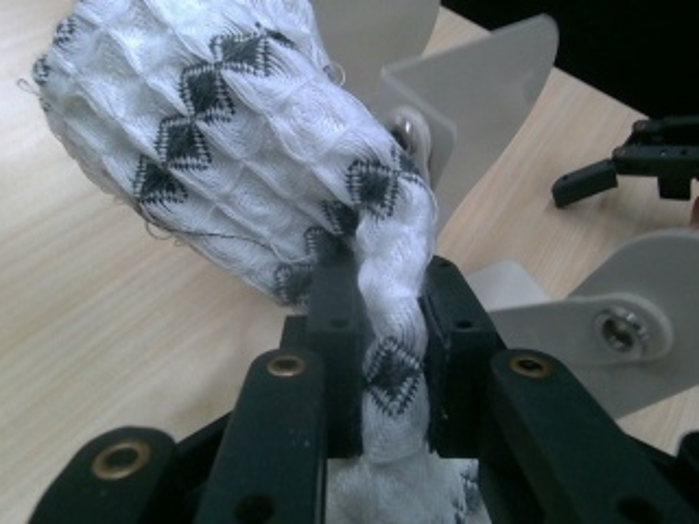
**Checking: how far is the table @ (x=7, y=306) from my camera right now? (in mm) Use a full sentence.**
From the viewpoint of this photo, the table @ (x=7, y=306) is 211 mm away.

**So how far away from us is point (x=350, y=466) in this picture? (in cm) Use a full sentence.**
Point (x=350, y=466) appears at a camera distance of 8.3 cm.

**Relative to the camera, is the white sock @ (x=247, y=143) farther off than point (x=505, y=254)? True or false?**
False.

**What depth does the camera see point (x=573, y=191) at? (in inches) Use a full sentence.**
In camera coordinates, point (x=573, y=191) has a depth of 12.5 in.

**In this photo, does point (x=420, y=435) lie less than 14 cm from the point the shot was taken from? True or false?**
True.

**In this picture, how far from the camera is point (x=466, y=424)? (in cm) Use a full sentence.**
In this image, the depth of point (x=466, y=424) is roughly 8.1 cm.

